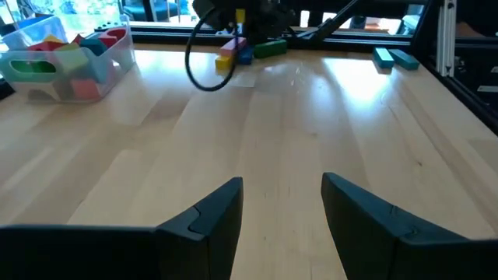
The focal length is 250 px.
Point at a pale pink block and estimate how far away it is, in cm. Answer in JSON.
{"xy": [227, 50], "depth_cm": 47.9}
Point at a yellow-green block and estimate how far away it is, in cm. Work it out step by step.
Pixel: (70, 54)
Edges: (59, 62), (82, 51)
Size in pixels = sqrt((82 - 59)^2 + (62 - 51)^2) = 25 px
True size ≈ 3.3 cm
Distance from the camera = focal length * true size / size in pixels = 250 * 3.3 / 25 = 33.0 cm
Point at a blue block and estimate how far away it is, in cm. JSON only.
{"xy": [403, 58], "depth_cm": 48.4}
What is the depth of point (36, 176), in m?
0.265
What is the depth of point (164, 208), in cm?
23.6
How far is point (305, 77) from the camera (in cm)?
45.1
